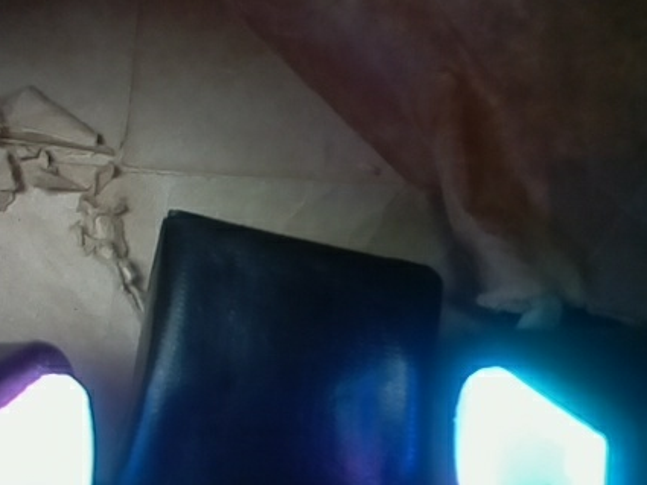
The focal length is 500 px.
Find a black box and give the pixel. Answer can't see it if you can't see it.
(290, 379)
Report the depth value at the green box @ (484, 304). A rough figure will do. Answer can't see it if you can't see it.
can't see it
